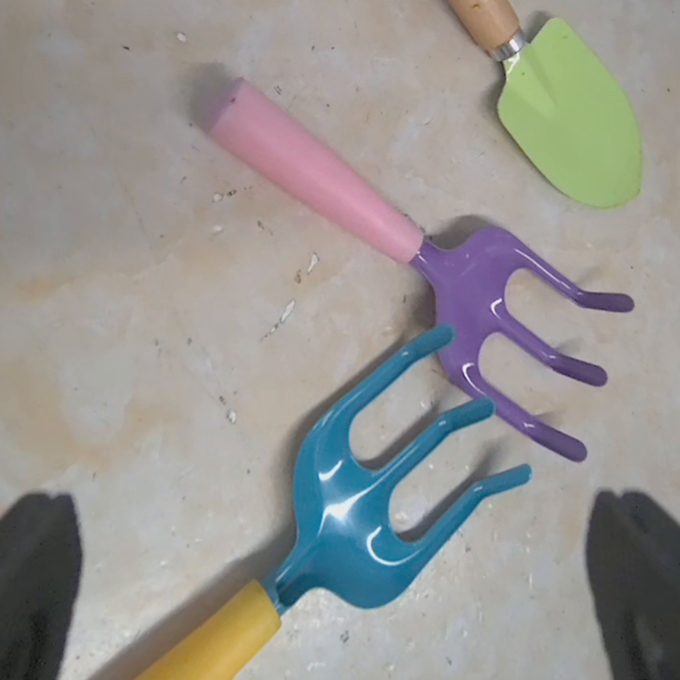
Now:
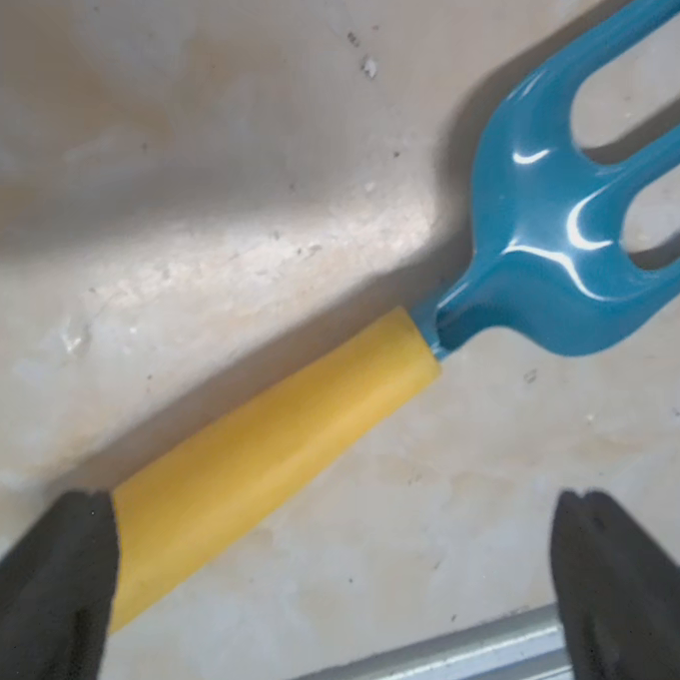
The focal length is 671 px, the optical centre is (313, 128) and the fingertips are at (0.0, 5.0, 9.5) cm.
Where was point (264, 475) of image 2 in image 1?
out of view
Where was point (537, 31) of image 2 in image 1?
[326, 390]
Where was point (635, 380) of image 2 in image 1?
[416, 635]
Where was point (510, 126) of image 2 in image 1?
[314, 448]
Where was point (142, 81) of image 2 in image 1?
[97, 432]
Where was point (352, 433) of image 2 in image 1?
[225, 675]
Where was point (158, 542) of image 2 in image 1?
out of view
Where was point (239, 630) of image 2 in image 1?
out of view
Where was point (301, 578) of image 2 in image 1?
out of view
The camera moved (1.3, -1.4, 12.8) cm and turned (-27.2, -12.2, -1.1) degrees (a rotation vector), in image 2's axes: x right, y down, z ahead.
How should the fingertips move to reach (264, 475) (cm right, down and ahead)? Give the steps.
Match in image 1: out of view, so can't triangulate
Depth ≈ 14.9 cm
Right of the camera ≈ -1.1 cm
Down from the camera ≈ 7.2 cm
Offset = (right, down, depth) − fingertips = (-1.1, 7.2, 14.9) − (0.0, 5.0, 9.5) = (-1.1, 2.2, 5.4) cm
If I closed now, would that point be between the fingertips? no
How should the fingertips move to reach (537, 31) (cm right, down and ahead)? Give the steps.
Match in image 1: (326, 390)
Lens distortion: small
Corrected for the turn = (326, 390) rotated by (27.2, 12.2, 1.1) degrees = (467, 62)
Parallax in x = 467 − 537 = -70 px
Pixels from centre = 467 − 313 = 154 px
Depth = (focal length × move right − pixels from centre × move ahead) / parallax = (671 × 1.3 − 154 × 12.8) / (-70) = (872.3 − 1971.2) / (-70) = -1098.9 / (-70) = 15.7 cm
Right of the camera ≈ 5.2 cm
Down from the camera ≈ -2.1 cm
Offset = (right, down, depth) − fingertips = (5.2, -2.1, 15.7) − (0.0, 5.0, 9.5) = (5.2, -7.1, 6.2) cm
If I closed now, would that point be between the fingertips? no
